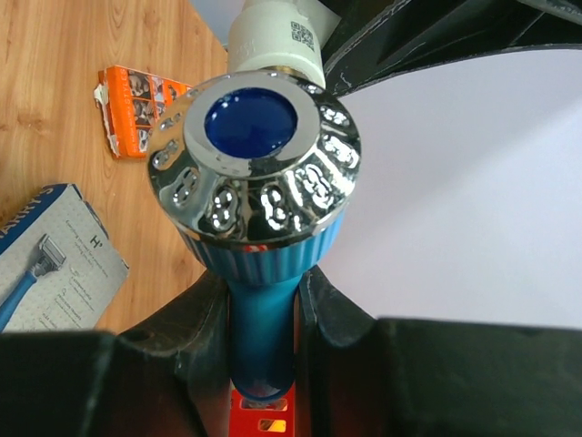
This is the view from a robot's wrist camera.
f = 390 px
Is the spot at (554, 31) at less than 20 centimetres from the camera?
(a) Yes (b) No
a
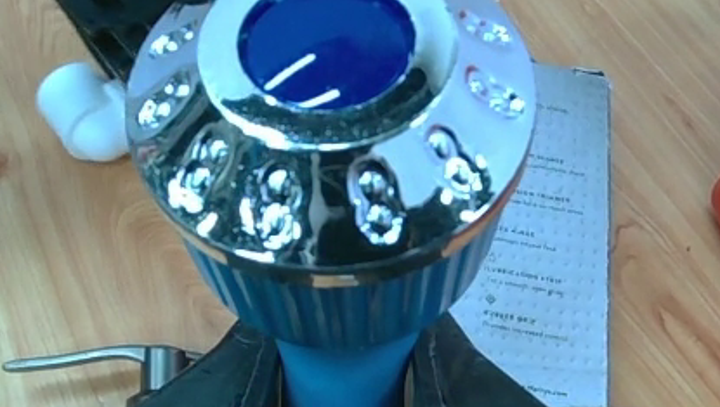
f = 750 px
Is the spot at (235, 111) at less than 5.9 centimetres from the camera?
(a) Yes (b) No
b
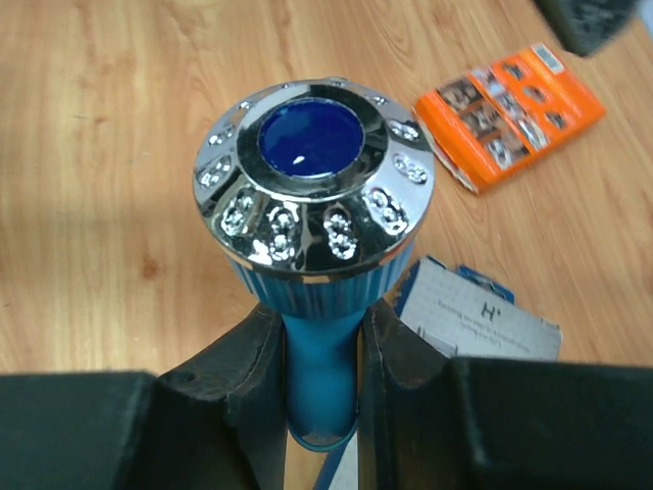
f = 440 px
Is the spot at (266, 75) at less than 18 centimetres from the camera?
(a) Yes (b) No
b
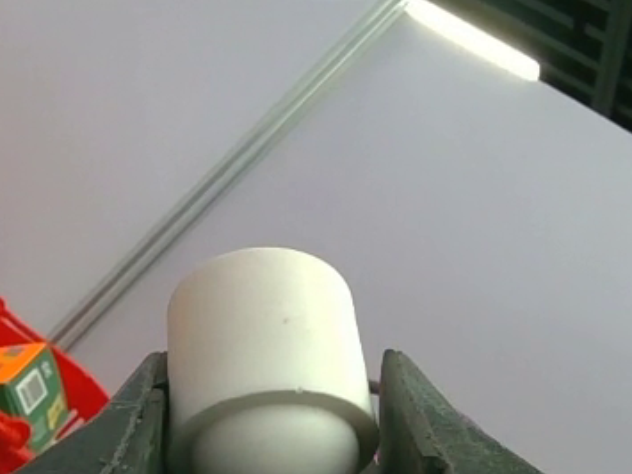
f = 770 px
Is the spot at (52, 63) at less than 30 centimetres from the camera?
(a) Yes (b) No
b
